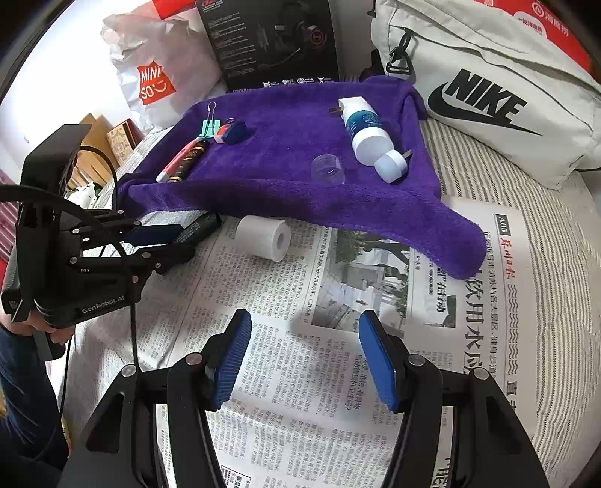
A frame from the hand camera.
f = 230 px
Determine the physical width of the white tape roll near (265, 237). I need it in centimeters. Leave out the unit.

2.7

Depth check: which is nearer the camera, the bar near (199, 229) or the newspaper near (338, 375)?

newspaper

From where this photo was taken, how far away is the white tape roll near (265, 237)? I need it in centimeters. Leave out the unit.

15.0

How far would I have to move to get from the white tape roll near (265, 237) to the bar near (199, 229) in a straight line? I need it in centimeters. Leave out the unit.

7.7

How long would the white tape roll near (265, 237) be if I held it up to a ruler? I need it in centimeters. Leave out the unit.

3.9

